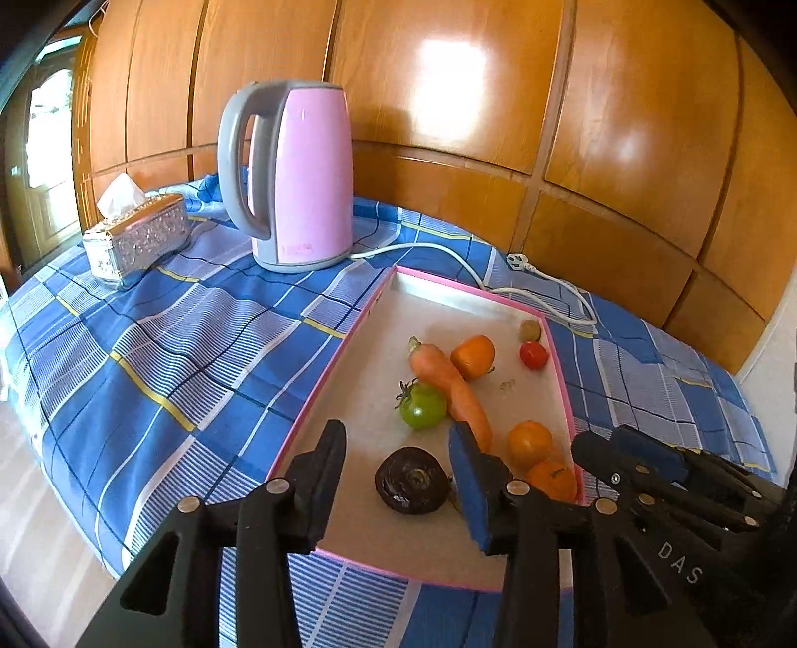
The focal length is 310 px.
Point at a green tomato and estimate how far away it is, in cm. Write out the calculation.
Location: (422, 408)
Endpoints: (398, 405), (446, 405)
Span in the image = 446 - 398 = 48 px
Actual span ≈ 3.3 cm
Distance = focal length × actual span / span in the image = 310 × 3.3 / 48 = 21.3 cm
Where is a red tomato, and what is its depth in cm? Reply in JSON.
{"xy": [532, 354], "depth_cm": 28.3}
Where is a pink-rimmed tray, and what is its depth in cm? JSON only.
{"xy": [433, 548], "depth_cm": 14.9}
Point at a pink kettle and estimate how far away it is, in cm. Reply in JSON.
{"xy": [294, 212], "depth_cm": 31.5}
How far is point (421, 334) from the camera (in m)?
0.301
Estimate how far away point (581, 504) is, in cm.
15.1
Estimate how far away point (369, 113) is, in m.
0.407
